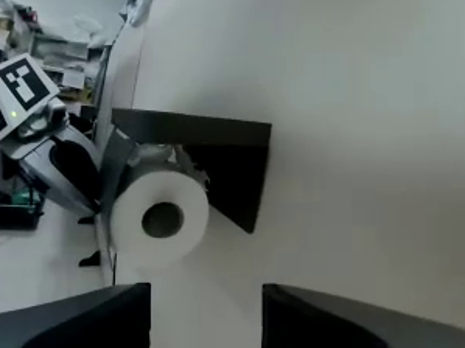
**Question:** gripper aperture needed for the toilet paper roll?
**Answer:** about 8.4cm

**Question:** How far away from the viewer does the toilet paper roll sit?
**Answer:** about 20.4cm

